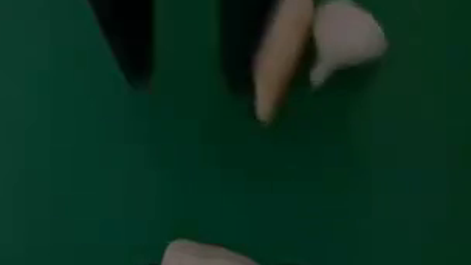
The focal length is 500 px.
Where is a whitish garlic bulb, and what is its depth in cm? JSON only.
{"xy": [350, 42], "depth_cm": 24.1}
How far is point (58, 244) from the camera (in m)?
0.285
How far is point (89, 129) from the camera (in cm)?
29.6
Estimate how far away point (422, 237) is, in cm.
23.9
